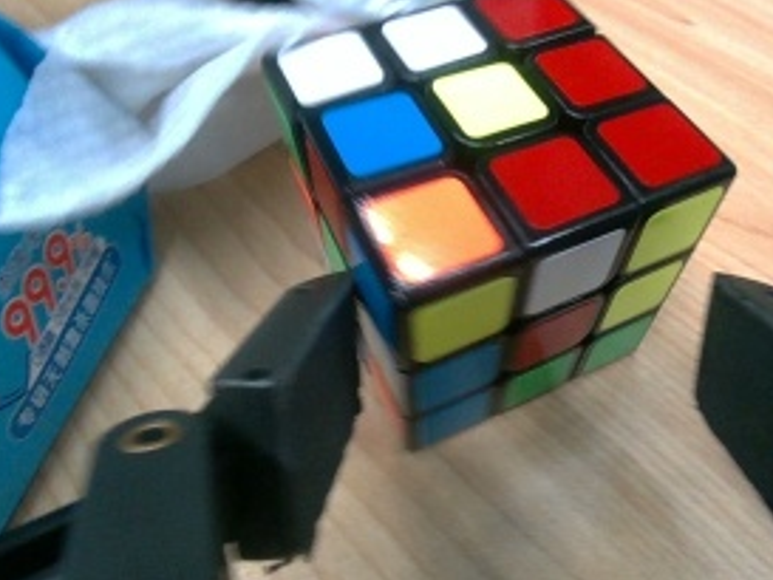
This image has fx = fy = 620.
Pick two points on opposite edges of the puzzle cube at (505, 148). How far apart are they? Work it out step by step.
True span ≈ 7.7 cm
Opposite edges: (450, 3), (591, 373)
Span in the image = √((591 − 450)² + (373 − 3)²) = 396 px
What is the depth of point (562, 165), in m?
0.081
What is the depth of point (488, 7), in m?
0.101
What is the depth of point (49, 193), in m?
0.101
